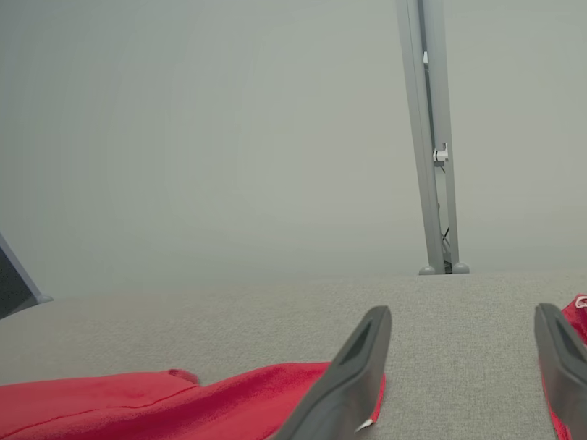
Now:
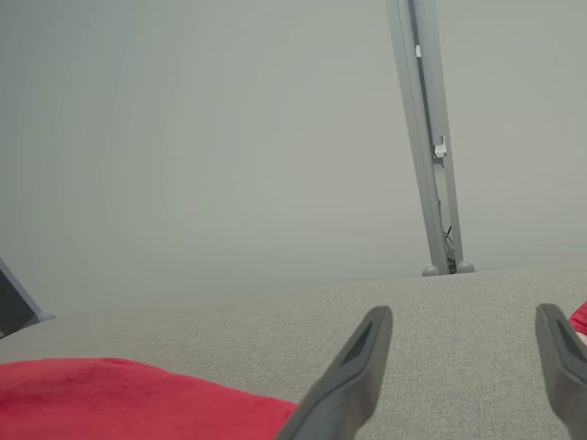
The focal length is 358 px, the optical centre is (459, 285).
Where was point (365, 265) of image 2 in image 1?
[363, 262]
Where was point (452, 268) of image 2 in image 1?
[448, 270]
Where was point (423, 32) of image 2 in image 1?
[430, 38]
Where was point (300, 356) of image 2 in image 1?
[304, 343]
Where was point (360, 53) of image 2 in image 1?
[370, 59]
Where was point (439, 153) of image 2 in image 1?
[440, 157]
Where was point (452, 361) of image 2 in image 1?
[447, 352]
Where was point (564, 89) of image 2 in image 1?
[563, 104]
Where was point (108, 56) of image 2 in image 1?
[124, 48]
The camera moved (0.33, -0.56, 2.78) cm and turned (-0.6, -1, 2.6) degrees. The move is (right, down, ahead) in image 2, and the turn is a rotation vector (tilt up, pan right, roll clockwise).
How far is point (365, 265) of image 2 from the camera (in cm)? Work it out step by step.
Same point in image 1: (363, 262)
Lens distortion: small
Corrected for the turn = (363, 262) rotated by (0.6, 1, -2.6) degrees = (369, 263)
Parallax in x = 369 − 365 = 4 px, too small to triangulate
Depth ≈ 78.6 cm
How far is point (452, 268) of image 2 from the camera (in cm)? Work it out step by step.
Same point in image 1: (448, 270)
Lens distortion: small
Corrected for the turn = (448, 270) rotated by (0.6, 1, -2.6) degrees = (453, 267)
Parallax in x = 453 − 452 = 1 px, too small to triangulate
Depth ≈ 81.8 cm
